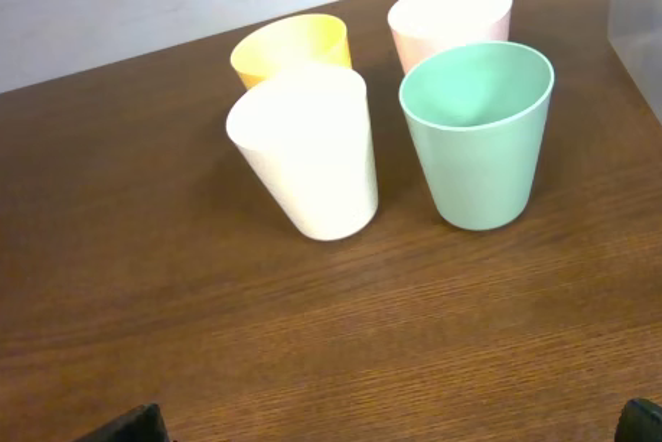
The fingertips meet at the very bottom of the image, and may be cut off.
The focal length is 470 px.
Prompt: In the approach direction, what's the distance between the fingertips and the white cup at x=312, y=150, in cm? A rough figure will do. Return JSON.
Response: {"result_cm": 16}

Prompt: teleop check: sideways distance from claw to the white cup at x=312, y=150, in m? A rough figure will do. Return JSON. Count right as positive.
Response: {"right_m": -0.04}

